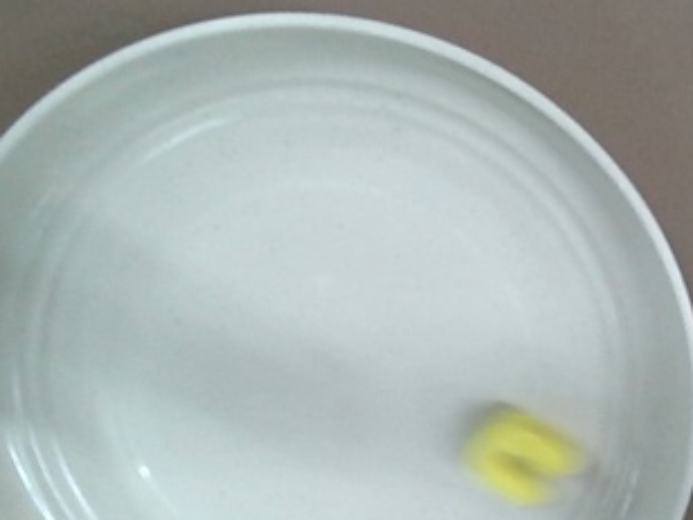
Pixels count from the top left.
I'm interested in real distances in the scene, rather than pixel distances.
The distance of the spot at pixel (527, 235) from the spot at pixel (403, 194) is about 34 millimeters.
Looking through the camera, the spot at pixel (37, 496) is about 253 millimeters away.
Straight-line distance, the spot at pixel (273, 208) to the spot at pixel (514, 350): 74 millimeters.
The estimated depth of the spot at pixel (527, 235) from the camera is 224 millimeters.
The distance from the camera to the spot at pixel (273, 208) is 235 millimeters.
